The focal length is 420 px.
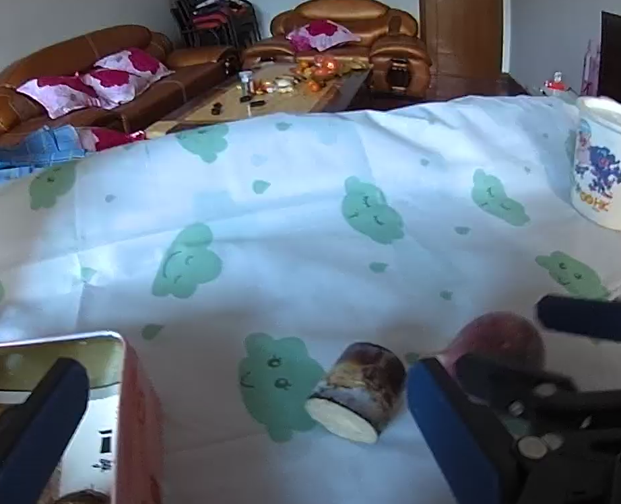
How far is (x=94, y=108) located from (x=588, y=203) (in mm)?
2287

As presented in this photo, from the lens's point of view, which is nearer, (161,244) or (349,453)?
(349,453)

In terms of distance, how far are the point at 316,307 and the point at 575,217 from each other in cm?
26.1

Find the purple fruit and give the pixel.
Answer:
(504, 344)

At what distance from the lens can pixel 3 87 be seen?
1.81 m

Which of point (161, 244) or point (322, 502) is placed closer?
point (322, 502)

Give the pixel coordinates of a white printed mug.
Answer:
(618, 165)

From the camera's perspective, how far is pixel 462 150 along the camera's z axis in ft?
1.15

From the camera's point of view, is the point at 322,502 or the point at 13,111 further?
the point at 13,111

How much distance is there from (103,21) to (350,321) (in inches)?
144.37

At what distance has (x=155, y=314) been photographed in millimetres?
245

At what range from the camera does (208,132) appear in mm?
325

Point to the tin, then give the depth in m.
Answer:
(139, 484), 0.129 m

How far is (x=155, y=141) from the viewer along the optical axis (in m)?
0.32

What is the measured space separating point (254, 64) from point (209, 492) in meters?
3.35

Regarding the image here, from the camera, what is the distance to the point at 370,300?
0.824 ft

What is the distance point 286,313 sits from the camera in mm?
244

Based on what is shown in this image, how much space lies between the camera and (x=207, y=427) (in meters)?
0.18

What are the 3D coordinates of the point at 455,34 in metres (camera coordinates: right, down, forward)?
(1.552, -2.165, 3.587)

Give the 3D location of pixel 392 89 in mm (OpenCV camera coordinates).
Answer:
(668, -1247, 2996)
